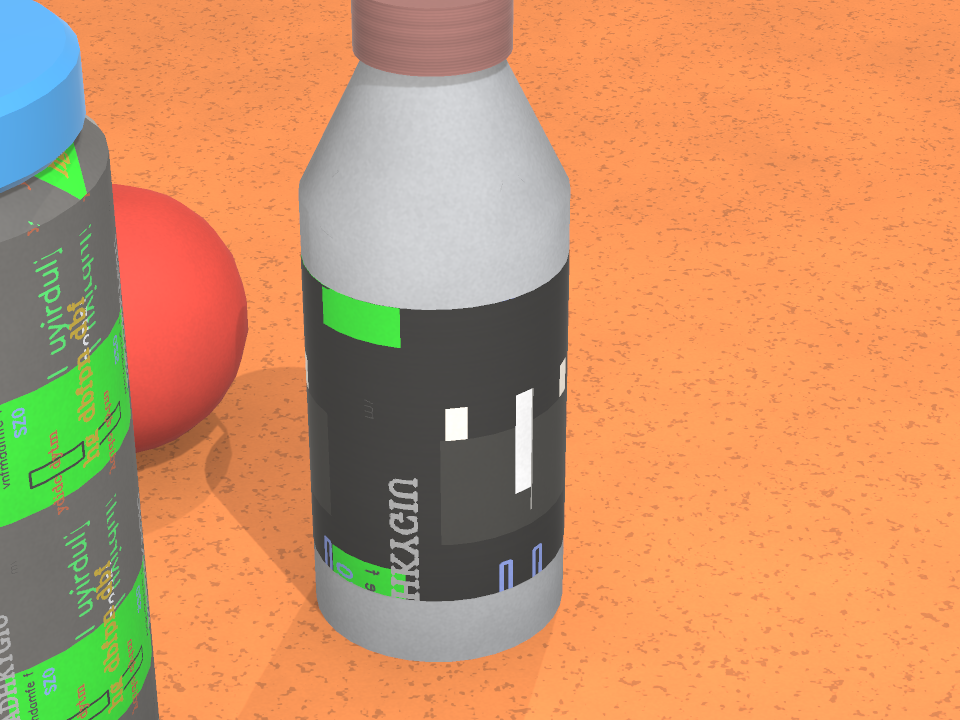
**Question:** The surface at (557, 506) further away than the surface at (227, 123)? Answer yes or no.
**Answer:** No

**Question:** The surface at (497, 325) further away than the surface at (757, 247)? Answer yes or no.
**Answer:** No

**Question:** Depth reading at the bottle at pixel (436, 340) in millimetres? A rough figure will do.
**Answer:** The estimated depth of the bottle at pixel (436, 340) from the camera is 420 millimetres.

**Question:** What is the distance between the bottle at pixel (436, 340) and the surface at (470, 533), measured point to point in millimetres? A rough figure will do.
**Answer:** Straight-line distance, the bottle at pixel (436, 340) to the surface at (470, 533): 44 millimetres.

